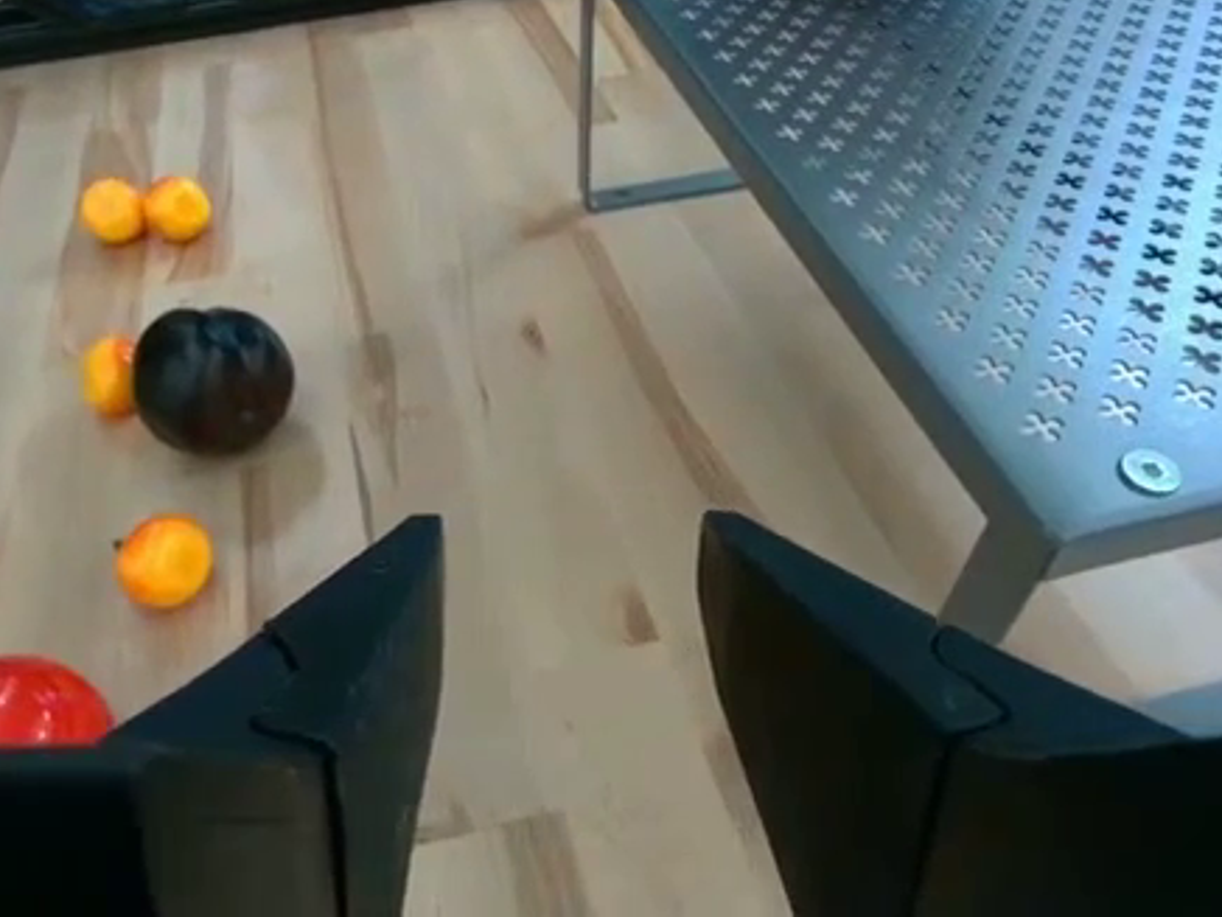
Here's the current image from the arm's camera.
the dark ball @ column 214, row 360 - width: 5.7 cm.
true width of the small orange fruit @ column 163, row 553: 3.0 cm.
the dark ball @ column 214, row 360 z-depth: 32.9 cm.
